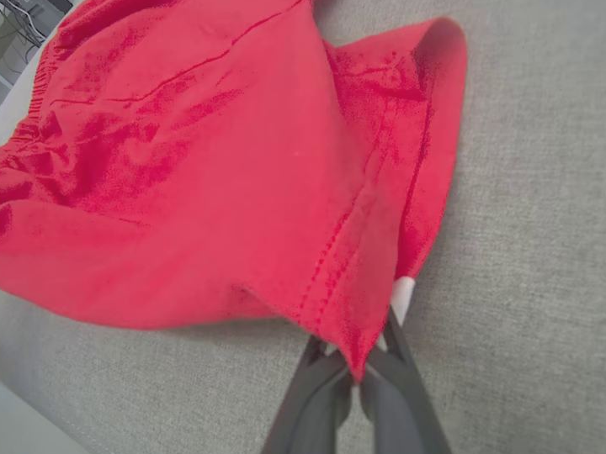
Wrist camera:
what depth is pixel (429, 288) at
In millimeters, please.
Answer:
138
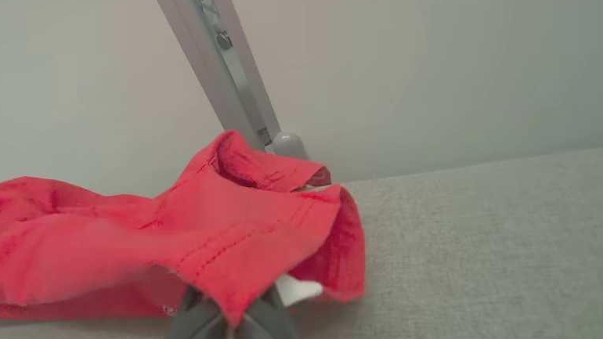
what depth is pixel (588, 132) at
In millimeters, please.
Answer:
476
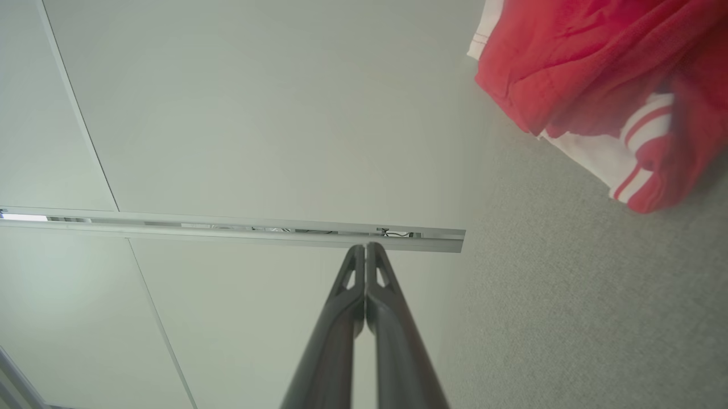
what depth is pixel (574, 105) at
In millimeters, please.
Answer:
132
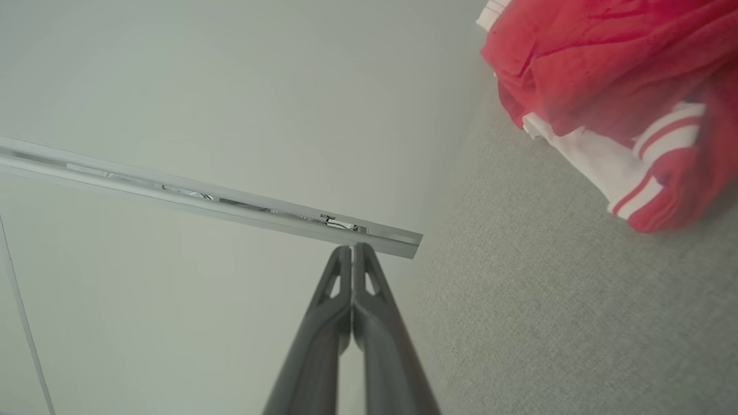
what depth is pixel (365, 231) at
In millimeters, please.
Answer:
783
